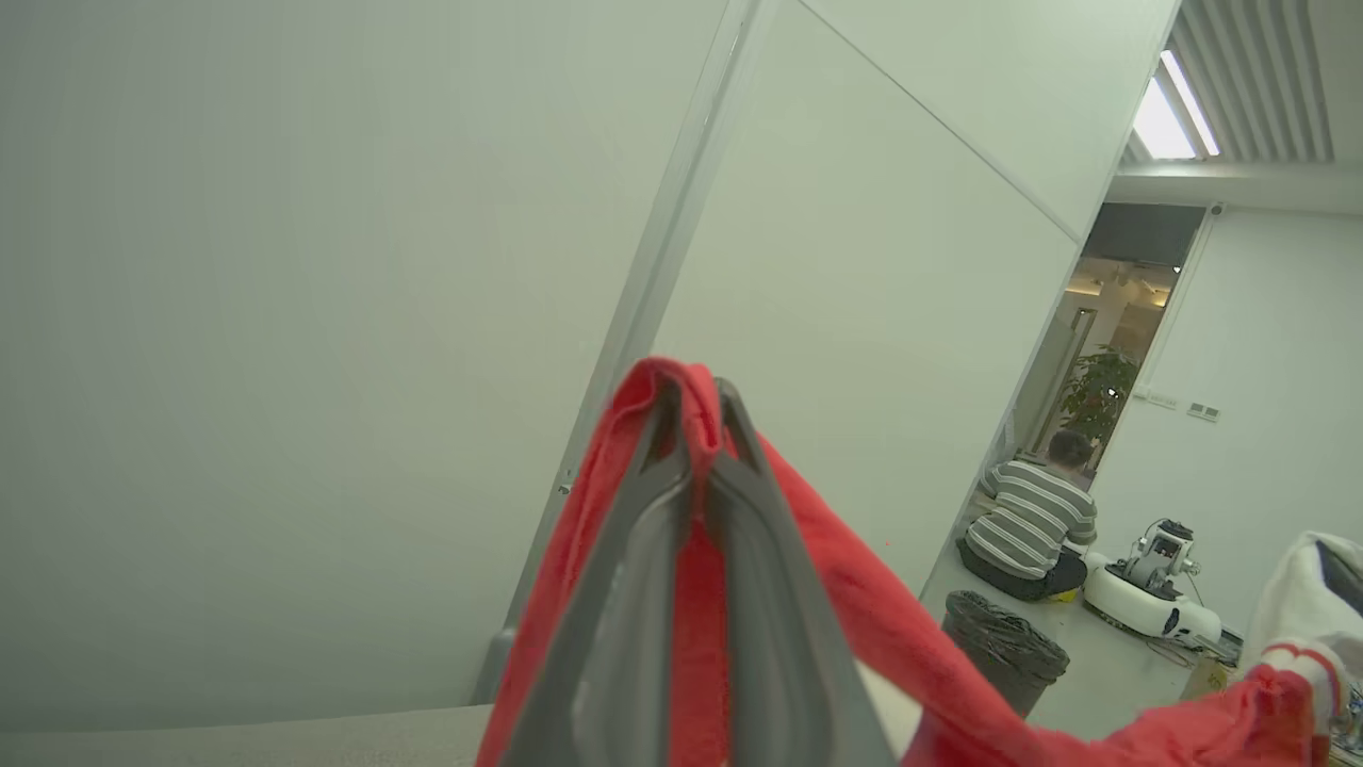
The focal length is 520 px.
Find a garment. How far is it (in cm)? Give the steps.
Position in the image: (1044, 512)
Edges: (1019, 578), (1049, 468)
Size in pixels = √((1049 - 1019)² + (578 - 468)²) = 114 px
Actual size ≈ 62.8 cm
Depth = focal length × actual size / size in pixels = 520 × 62.8 / 114 = 286.5 cm
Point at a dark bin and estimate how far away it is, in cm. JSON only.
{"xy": [1015, 656], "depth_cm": 125.0}
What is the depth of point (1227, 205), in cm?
351.7
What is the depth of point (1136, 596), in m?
2.789
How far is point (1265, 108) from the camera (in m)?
2.891
